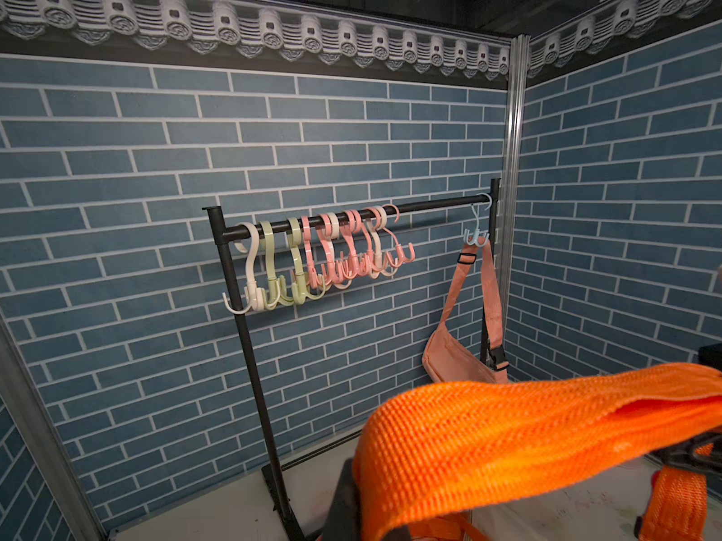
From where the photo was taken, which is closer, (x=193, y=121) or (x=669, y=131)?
(x=193, y=121)

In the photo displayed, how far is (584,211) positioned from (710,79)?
299 mm

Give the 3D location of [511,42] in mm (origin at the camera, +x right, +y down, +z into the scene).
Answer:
(418, -588, 876)

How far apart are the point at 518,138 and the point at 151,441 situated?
120.1 centimetres

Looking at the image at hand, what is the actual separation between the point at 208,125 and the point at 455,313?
821 mm

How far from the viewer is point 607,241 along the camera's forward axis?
76.6 cm

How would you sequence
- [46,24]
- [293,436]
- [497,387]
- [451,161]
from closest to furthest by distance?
[497,387]
[46,24]
[293,436]
[451,161]

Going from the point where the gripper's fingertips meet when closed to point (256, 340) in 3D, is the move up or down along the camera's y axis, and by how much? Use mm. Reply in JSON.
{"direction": "down", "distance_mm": 96}

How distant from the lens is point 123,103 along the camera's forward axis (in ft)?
1.614

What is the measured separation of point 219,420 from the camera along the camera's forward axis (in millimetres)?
684

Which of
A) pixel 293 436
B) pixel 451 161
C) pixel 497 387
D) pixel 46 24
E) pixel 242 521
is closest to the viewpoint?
pixel 497 387

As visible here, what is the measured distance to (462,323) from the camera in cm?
102.8

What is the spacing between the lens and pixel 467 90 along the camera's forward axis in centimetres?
84.5

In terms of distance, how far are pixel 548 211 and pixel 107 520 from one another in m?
1.292

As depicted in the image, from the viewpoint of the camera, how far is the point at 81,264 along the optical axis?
1.683ft

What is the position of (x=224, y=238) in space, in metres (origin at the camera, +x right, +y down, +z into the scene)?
(-0.200, -0.042, 0.451)

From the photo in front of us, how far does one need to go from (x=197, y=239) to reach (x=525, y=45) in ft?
3.162

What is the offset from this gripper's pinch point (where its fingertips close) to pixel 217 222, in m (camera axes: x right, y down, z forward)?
(-0.207, -0.118, 0.353)

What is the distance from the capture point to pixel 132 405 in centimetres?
59.7

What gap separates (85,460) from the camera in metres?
0.572

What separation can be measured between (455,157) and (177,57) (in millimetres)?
671

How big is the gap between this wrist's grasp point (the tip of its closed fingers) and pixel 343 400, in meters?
0.818

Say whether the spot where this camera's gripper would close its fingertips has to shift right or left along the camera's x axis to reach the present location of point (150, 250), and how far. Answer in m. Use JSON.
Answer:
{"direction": "left", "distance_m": 0.383}

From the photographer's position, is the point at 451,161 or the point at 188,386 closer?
the point at 188,386

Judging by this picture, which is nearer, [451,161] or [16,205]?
[16,205]

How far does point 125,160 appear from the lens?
0.509 m

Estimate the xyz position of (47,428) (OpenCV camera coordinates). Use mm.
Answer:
(-570, 269, 540)
